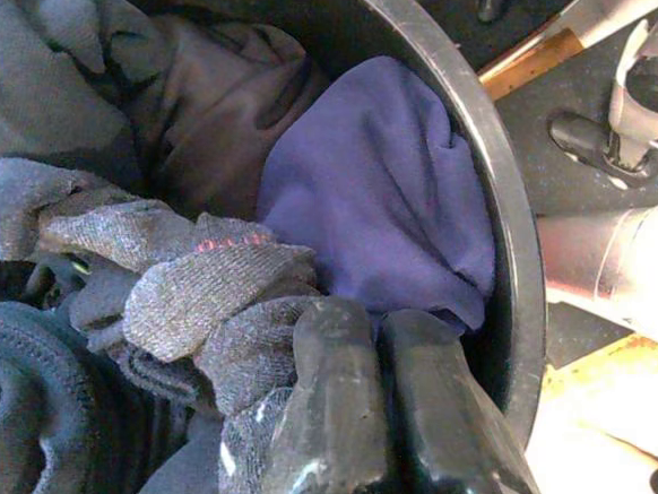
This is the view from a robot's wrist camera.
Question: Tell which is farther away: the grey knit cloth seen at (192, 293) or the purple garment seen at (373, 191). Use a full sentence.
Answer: From the camera's viewpoint, the farther of the grey knit cloth seen at (192, 293) and the purple garment seen at (373, 191) is the purple garment.

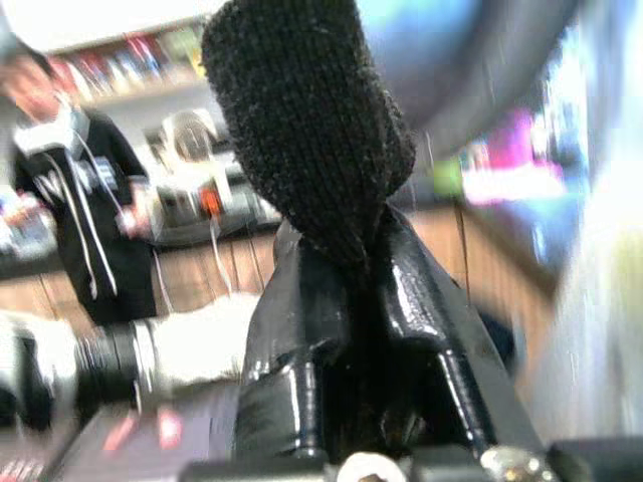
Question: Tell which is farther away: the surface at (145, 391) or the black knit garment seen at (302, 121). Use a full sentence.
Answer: From the camera's viewpoint, the farther of the surface at (145, 391) and the black knit garment seen at (302, 121) is the surface at (145, 391).

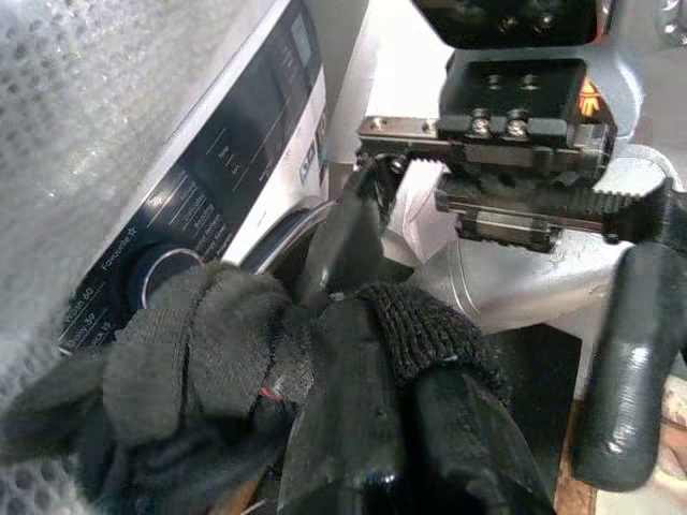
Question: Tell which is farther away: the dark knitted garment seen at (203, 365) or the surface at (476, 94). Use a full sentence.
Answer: From the camera's viewpoint, the farther of the dark knitted garment seen at (203, 365) and the surface at (476, 94) is the surface at (476, 94).

